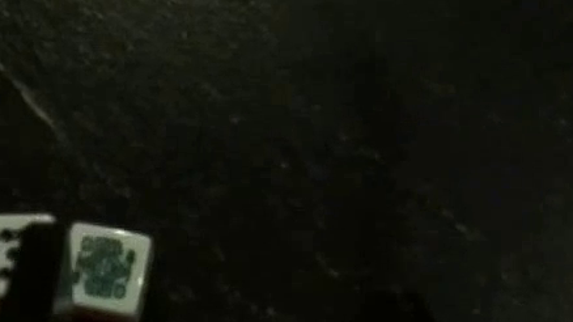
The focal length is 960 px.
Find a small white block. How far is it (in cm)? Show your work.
Position in the image: (107, 251)
Edges: (96, 319), (113, 227)
Size in pixels = √((113 − 96)² + (319 − 227)²) = 94 px
Physical size ≈ 1.7 cm
Distance = focal length × physical size ÷ size in pixels = 960 × 1.7 ÷ 94 = 17.4 cm
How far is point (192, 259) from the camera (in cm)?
19.7
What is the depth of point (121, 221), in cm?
20.0
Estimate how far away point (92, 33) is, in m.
0.215
